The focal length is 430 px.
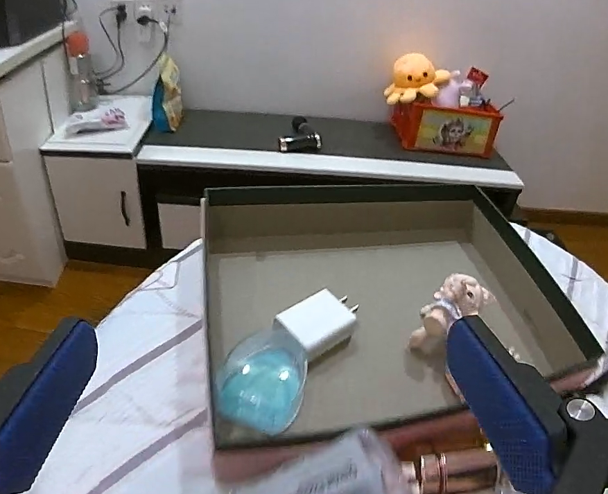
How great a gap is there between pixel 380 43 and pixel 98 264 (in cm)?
119.6

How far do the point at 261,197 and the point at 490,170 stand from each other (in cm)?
110.5

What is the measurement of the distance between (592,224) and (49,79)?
2.408 m

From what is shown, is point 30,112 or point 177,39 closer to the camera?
point 30,112

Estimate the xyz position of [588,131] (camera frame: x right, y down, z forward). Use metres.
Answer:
(1.252, -0.454, 1.509)

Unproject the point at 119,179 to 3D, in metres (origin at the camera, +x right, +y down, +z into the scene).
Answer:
(-0.520, -0.183, 1.119)

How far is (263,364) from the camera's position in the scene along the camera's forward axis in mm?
285

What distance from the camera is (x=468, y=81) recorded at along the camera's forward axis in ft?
4.214

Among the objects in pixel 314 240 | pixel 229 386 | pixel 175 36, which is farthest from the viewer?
pixel 175 36

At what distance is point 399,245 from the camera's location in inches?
16.56

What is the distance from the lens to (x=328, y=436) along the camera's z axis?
0.211 meters

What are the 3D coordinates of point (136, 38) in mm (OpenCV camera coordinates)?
(-540, -669, 1190)

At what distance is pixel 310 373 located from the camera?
0.974ft

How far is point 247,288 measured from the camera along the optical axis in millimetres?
354

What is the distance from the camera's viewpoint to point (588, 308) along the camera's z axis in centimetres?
37.0

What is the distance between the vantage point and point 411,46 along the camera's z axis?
1284 mm

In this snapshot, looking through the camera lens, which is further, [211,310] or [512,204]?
[512,204]

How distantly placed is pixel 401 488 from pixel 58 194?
1263 mm

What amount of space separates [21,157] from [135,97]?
1.606 feet

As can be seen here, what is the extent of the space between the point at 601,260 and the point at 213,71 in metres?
1.821

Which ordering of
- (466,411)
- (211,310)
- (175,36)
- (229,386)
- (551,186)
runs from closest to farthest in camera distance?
(466,411) → (229,386) → (211,310) → (175,36) → (551,186)

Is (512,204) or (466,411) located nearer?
(466,411)

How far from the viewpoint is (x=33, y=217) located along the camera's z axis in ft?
3.440
